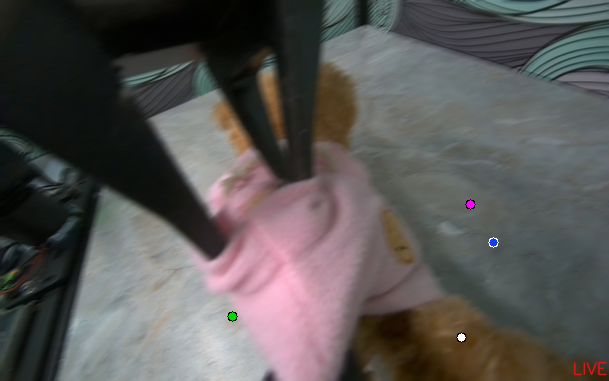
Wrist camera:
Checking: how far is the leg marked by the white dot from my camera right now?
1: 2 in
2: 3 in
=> 2
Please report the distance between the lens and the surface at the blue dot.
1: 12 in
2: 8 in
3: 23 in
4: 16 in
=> 2
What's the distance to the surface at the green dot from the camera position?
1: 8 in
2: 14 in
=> 1
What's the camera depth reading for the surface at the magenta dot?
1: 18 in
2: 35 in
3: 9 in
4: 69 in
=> 3
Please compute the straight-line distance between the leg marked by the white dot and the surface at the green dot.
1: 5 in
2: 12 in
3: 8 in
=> 3
